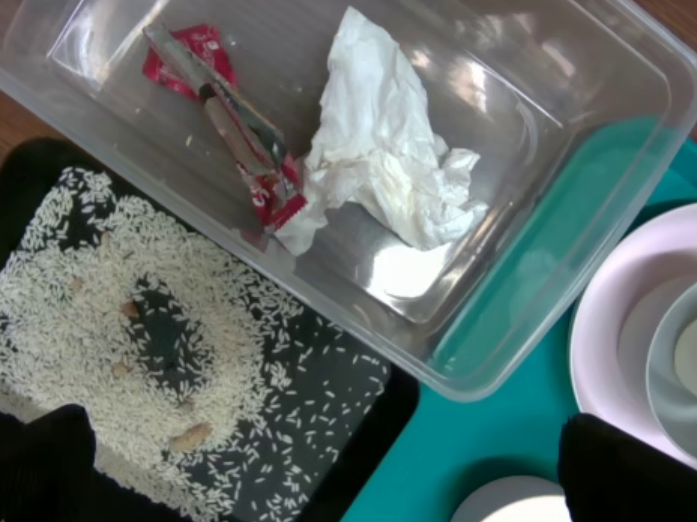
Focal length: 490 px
The point at (365, 111) appears at a camera distance of 256 millimeters.
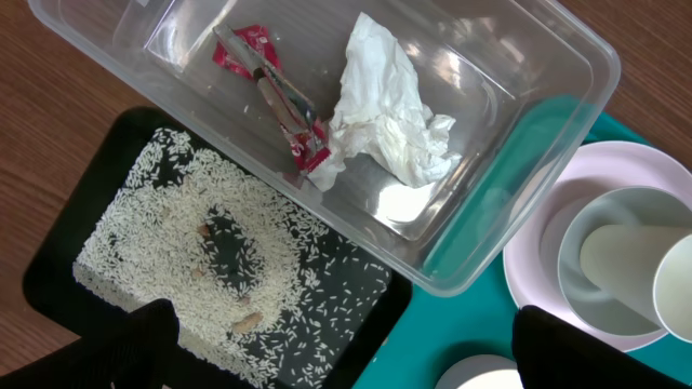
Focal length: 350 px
The point at (287, 161) appears at a camera distance of 301 millimeters.
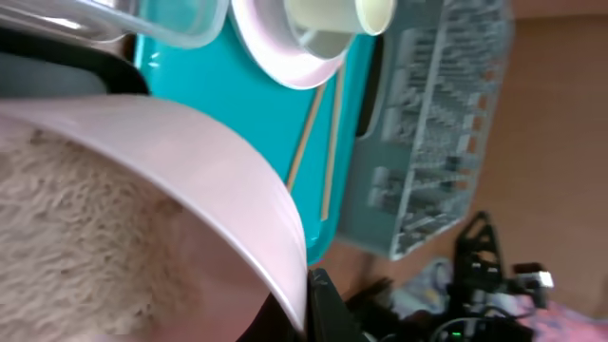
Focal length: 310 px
The point at (529, 125) appears at a camera distance of 929 millimeters.
